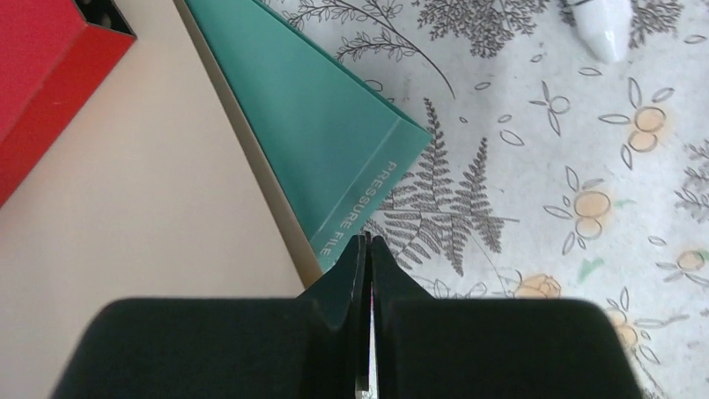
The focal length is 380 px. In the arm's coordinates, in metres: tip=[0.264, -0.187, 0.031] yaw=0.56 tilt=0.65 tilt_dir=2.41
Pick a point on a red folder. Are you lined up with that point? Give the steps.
Red folder: at (66, 33)
Spot straight below the gripper: (380, 221)
Offset right in the image ≈ -0.118 m
Offset up in the image ≈ 0.077 m
Image right, in the arm's axes = (cos(yaw), sin(yaw)) = (cos(0.56), sin(0.56)) = (0.847, 0.531)
Image up, in the arm's axes = (-sin(yaw), cos(yaw)) = (-0.531, 0.847)
Move = offset right * image right + offset up * image up = -0.118 * (0.847, 0.531) + 0.077 * (-0.531, 0.847) = (-0.141, 0.003) m
Target = tip + move = (0.264, -0.187) + (-0.141, 0.003) = (0.123, -0.184) m
Distance to move = sqrt((-0.141)^2 + 0.003^2) = 0.141 m
Lined up (within 0.02 m)? 0.141 >= 0.02, so no
